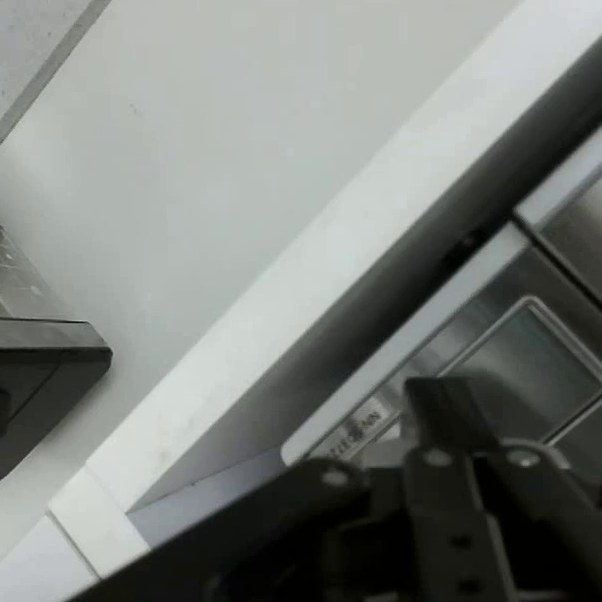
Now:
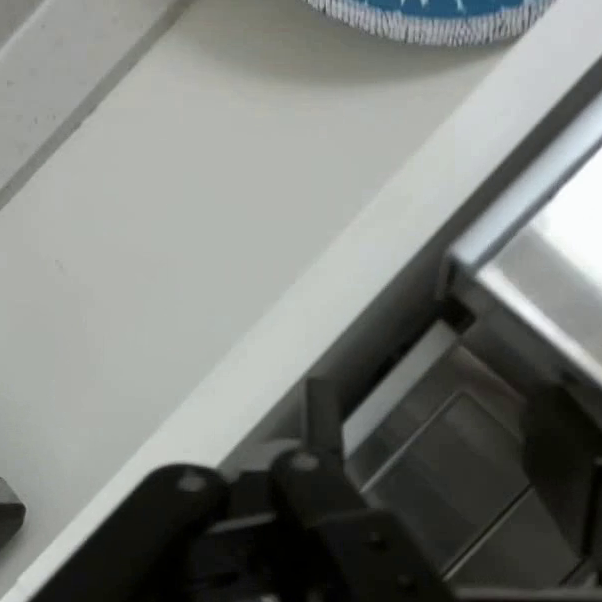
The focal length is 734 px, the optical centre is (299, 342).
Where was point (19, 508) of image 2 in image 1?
[106, 352]
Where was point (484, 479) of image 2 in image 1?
[546, 392]
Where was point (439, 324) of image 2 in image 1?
[511, 225]
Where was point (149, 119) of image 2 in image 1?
out of view
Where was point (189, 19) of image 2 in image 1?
out of view
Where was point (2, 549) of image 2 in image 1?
[93, 387]
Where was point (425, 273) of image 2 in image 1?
[501, 163]
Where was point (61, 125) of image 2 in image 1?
out of view
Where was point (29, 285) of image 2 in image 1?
[105, 130]
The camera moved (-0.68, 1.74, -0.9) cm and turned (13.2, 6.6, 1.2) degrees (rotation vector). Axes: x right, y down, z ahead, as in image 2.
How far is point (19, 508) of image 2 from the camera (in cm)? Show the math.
Same point in image 1: (106, 352)
Lens distortion: small
With the camera's turn undone = (106, 352) rotated by (-13.2, -6.6, -1.2) degrees = (6, 534)
Parallax in y = 534 − 508 = 26 px
Pixels from centre = 534 − 342 = 192 px
Depth = (focal length × move down − pixels from centre × move ahead) ÷ parallax = (734 × 1.74 − 192 × (-0.9)) ÷ 26 = (1277.16 − (-172.8)) ÷ 26 = 1449.96 ÷ 26 = 55.8 cm
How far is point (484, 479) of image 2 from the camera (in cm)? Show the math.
Same point in image 1: (546, 392)
Lens distortion: small
With the camera's turn undone = (546, 392) rotated by (-13.2, -6.6, -1.2) degrees = (466, 559)
Parallax in y = 559 − 479 = 80 px
Pixels from centre = 559 − 342 = 217 px
Depth = (focal length × move down − pixels from centre × move ahead) ÷ parallax = (734 × 1.74 − 217 × (-0.9)) ÷ 80 = (1277.16 − (-195.3)) ÷ 80 = 1472.46 ÷ 80 = 18.4 cm
